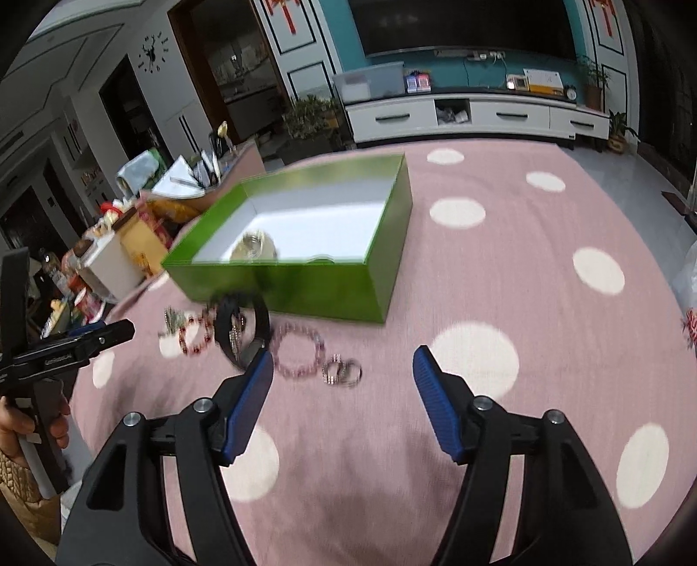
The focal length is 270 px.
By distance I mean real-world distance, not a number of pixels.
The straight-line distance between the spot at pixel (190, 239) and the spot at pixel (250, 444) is 28 cm.
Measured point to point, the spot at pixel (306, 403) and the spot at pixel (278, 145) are 330 cm apart.
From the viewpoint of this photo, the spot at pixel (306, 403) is 19 cm away.
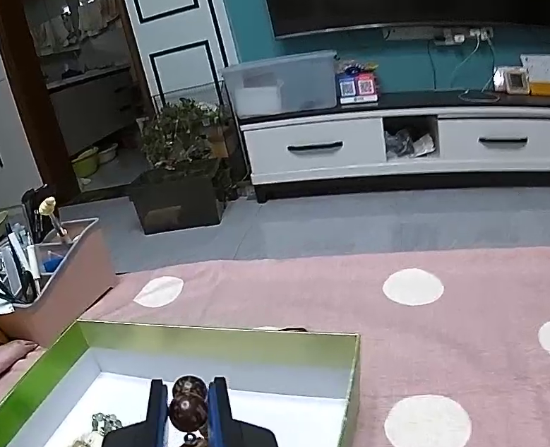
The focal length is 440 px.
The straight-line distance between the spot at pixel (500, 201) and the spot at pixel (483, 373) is 157 cm.
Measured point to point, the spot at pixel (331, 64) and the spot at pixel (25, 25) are 203 cm apart.
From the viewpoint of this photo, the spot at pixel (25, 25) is 230 cm away.
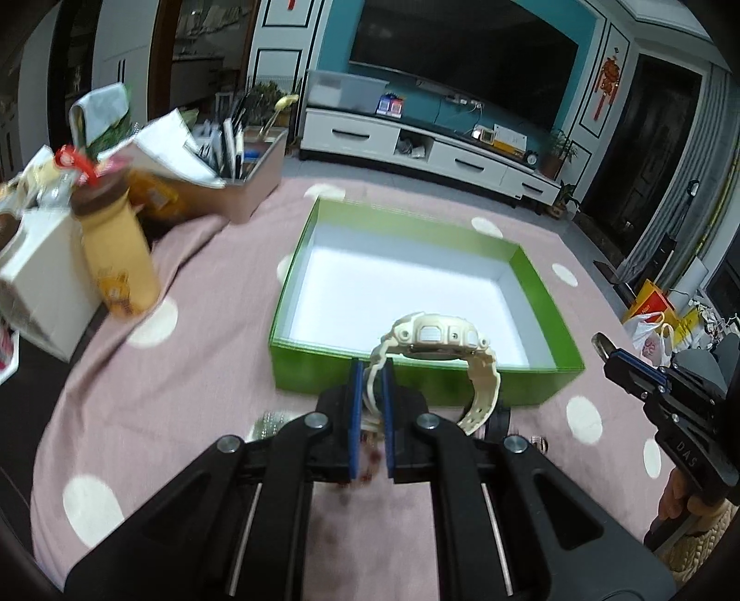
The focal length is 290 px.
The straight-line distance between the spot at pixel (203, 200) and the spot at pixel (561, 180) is 276 cm.
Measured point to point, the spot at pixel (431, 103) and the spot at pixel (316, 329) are 209 cm apart.
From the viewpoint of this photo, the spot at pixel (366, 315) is 30 cm away.
